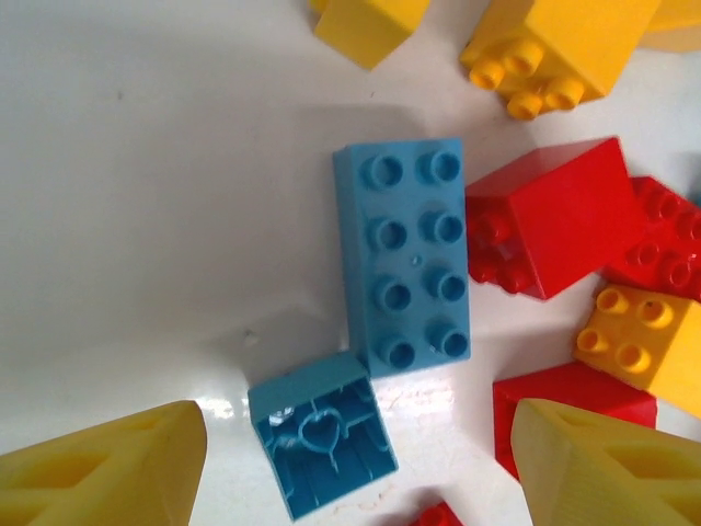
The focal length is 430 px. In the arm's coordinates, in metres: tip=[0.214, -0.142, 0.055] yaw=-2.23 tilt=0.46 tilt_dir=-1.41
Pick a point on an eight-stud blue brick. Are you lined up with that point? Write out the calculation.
Eight-stud blue brick: at (403, 258)
Spot straight below the gripper: (330, 383)
Error right in the image ≈ 0.020 m
Error up in the image ≈ 0.033 m
Image right, in the arm's axes = (cos(yaw), sin(yaw)) = (cos(-2.23), sin(-2.23)) = (-0.612, -0.790)
Image up, in the arm's axes = (-sin(yaw), cos(yaw)) = (0.790, -0.612)
Move = error right × image right + error up × image up = 0.020 × (-0.612, -0.790) + 0.033 × (0.790, -0.612) = (0.014, -0.036) m
Goal = tip + move = (0.214, -0.142) + (0.014, -0.036) = (0.228, -0.178) m
Length of the move = √(0.014² + (-0.036)²) = 0.039 m
Lined up (within 0.02 m)? 0.039 ≥ 0.02, so no
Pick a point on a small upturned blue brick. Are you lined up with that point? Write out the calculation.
Small upturned blue brick: at (321, 447)
Spot straight below the gripper: (330, 383)
Error right in the image ≈ -0.002 m
Error up in the image ≈ -0.019 m
Image right, in the arm's axes = (cos(yaw), sin(yaw)) = (cos(-2.23), sin(-2.23)) = (-0.612, -0.790)
Image up, in the arm's axes = (-sin(yaw), cos(yaw)) = (0.790, -0.612)
Move = error right × image right + error up × image up = -0.002 × (-0.612, -0.790) + (-0.019) × (0.790, -0.612) = (-0.014, 0.013) m
Goal = tip + move = (0.214, -0.142) + (-0.014, 0.013) = (0.200, -0.129) m
Length of the move = √((-0.014)² + 0.013²) = 0.019 m
Lined up (within 0.02 m)? 0.019 < 0.02, so yes
